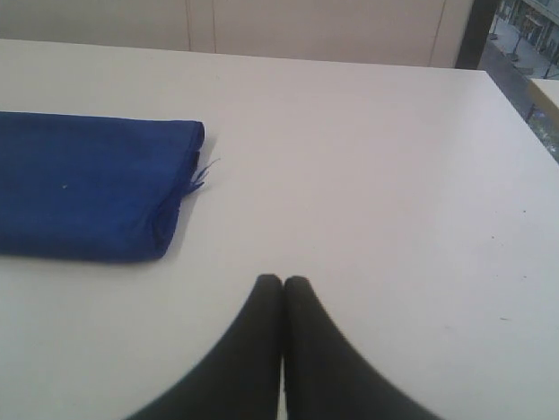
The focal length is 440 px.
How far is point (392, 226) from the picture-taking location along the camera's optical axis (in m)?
0.383

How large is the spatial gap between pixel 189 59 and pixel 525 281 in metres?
0.550

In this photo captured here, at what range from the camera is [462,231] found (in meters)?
0.381

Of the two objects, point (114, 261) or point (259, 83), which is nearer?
point (114, 261)

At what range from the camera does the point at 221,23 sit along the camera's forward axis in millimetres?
865

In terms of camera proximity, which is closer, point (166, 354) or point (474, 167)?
point (166, 354)

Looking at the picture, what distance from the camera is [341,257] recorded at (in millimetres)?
352

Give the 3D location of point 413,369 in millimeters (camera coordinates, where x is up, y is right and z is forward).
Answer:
(-98, 82, 278)

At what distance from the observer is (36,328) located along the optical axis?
0.292 m

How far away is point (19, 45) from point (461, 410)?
0.773 m

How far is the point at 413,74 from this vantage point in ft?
2.167

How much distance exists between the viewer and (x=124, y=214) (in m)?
0.353

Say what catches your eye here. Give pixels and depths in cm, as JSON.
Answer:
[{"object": "towel", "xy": [84, 184], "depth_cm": 39.1}]

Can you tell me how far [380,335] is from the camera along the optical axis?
0.973ft

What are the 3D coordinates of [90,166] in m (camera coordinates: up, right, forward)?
(0.041, -0.176, 0.414)

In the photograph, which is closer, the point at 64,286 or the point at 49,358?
the point at 49,358

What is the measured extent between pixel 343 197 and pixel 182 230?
14.9 centimetres

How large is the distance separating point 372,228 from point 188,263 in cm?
15.7
